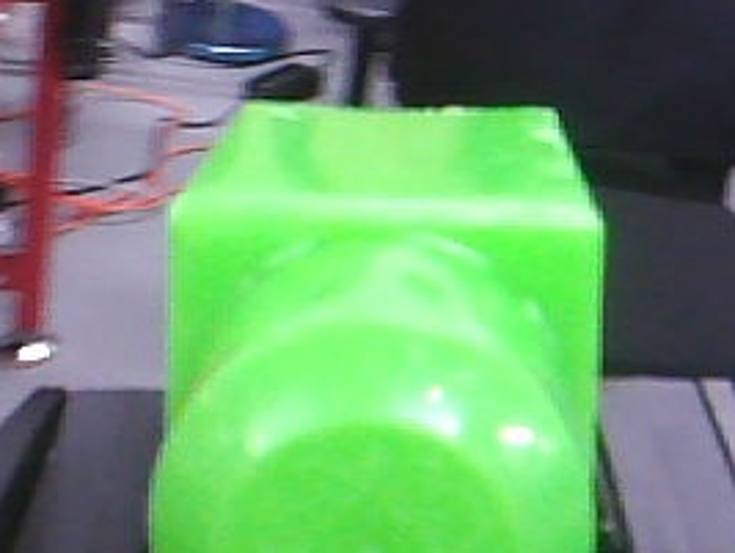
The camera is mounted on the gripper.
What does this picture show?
A bright green, shiny object with a boxy back and a rounded front fills the middle of the view, with cables and dark items blurred behind it.
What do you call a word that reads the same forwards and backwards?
A palindrome
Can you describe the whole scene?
A glossy green object with a square section and a round section stands close to the camera. Behind it is a pale grey surface with orange and black cables and a blue item near the top. A red upright piece is on the left, and large dark shapes are on the right.
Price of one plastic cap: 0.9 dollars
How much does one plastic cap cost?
One plastic cap costs 0.9 dollars.
Which lies at a shorter distance from the camera: the spot at (328, 144) or the spot at (560, 540)?
the spot at (560, 540)
which of the spot at (595, 138) and the spot at (257, 356) does the camera see from farther away
the spot at (595, 138)
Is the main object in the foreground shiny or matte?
Shiny
What is the distance between the camera and the bright green plastic block at (375, 315)? Round it.
9 cm
For the spot at (15, 284) and the spot at (430, 392), how much farther from the camera is the first? Round it.
175 cm
